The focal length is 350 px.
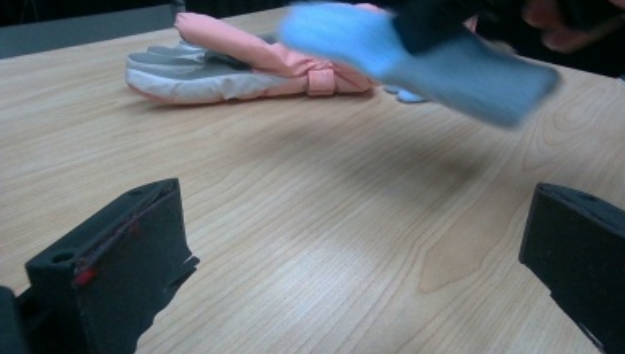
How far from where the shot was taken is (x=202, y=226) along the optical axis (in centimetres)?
18.0

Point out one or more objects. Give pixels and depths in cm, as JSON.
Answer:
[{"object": "blue glove", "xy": [430, 55], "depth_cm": 16.3}]

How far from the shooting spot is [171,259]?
77mm

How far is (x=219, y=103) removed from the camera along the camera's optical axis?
0.296 meters

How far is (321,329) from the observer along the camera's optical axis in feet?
0.442

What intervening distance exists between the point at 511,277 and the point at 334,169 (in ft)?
0.371

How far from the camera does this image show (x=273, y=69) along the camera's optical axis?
0.926ft

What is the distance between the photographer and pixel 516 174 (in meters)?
0.219

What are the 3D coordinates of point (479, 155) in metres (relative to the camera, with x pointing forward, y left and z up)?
(0.236, -0.114, 0.015)

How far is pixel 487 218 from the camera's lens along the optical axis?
186mm

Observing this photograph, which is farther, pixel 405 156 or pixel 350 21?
pixel 405 156

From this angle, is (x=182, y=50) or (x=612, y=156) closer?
(x=612, y=156)

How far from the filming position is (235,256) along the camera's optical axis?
0.538 ft

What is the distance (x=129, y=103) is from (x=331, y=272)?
23.7 centimetres

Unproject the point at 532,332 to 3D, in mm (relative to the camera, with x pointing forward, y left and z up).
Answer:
(133, -86, -61)

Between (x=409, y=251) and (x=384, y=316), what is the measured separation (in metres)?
0.039

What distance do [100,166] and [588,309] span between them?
0.805 feet

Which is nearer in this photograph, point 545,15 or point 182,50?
point 545,15
